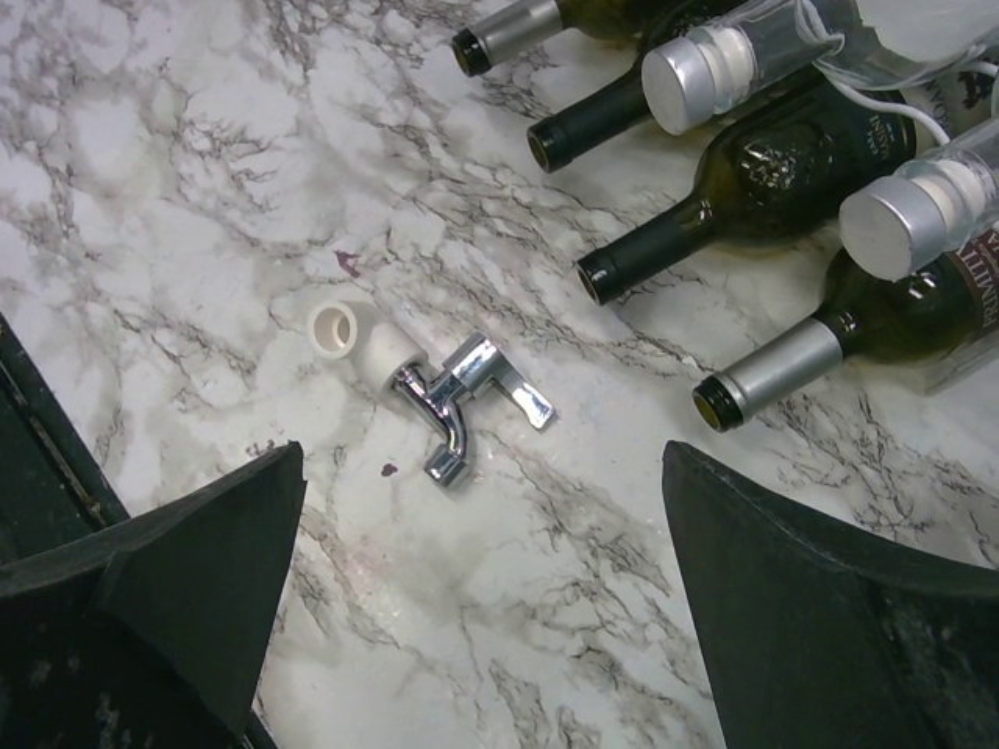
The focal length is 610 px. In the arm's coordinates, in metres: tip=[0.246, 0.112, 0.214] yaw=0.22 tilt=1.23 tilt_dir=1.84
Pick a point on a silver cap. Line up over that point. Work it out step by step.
Silver cap: pixel (893, 227)
Going straight down, the gripper lands at: (544, 543)
Error right in the picture ≈ 0.128 m
Error up in the picture ≈ 0.078 m
Picture right, in the arm's axes = (cos(yaw), sin(yaw)) = (cos(0.22), sin(0.22)) = (0.976, 0.218)
Picture up, in the arm's axes = (-sin(yaw), cos(yaw)) = (-0.218, 0.976)
Move = error right × picture right + error up × picture up = 0.128 × (0.976, 0.218) + 0.078 × (-0.218, 0.976) = (0.108, 0.104) m
Target = tip + move = (0.246, 0.112) + (0.108, 0.104) = (0.354, 0.216) m
Length of the move = √(0.108² + 0.104²) = 0.150 m
Lined up before moving (within 0.02 m)? 0.150 ≥ 0.02, so no
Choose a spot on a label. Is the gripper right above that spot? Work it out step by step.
Label: pixel (976, 258)
Going straight down, the gripper lands at: (544, 543)
Error right in the picture ≈ 0.204 m
Error up in the picture ≈ 0.109 m
Picture right, in the arm's axes = (cos(yaw), sin(yaw)) = (cos(0.22), sin(0.22)) = (0.976, 0.218)
Picture up, in the arm's axes = (-sin(yaw), cos(yaw)) = (-0.218, 0.976)
Move = error right × picture right + error up × picture up = 0.204 × (0.976, 0.218) + 0.109 × (-0.218, 0.976) = (0.175, 0.151) m
Target = tip + move = (0.246, 0.112) + (0.175, 0.151) = (0.421, 0.263) m
Length of the move = √(0.175² + 0.151²) = 0.231 m
Lined up (within 0.02 m)? 0.231 ≥ 0.02, so no
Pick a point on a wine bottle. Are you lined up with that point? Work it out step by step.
Wine bottle: pixel (917, 319)
Going straight down, the gripper lands at: (544, 543)
Error right in the picture ≈ 0.183 m
Error up in the picture ≈ 0.090 m
Picture right, in the arm's axes = (cos(yaw), sin(yaw)) = (cos(0.22), sin(0.22)) = (0.976, 0.218)
Picture up, in the arm's axes = (-sin(yaw), cos(yaw)) = (-0.218, 0.976)
Move = error right × picture right + error up × picture up = 0.183 × (0.976, 0.218) + 0.090 × (-0.218, 0.976) = (0.159, 0.128) m
Target = tip + move = (0.246, 0.112) + (0.159, 0.128) = (0.405, 0.240) m
Length of the move = √(0.159² + 0.128²) = 0.204 m
Lined up (within 0.02 m)? 0.204 ≥ 0.02, so no
